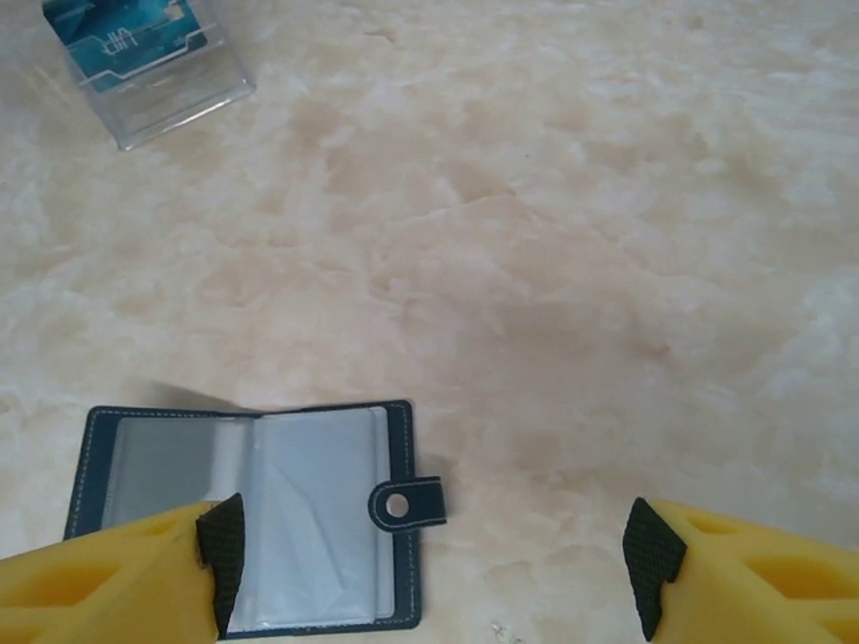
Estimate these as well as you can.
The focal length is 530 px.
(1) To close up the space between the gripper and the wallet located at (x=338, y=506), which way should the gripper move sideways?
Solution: left
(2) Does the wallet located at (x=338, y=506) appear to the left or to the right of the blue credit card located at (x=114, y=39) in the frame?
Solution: right
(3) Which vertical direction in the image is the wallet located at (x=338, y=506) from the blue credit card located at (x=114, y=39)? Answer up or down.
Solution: down
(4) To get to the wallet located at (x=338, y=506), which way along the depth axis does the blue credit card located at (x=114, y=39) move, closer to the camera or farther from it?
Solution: closer
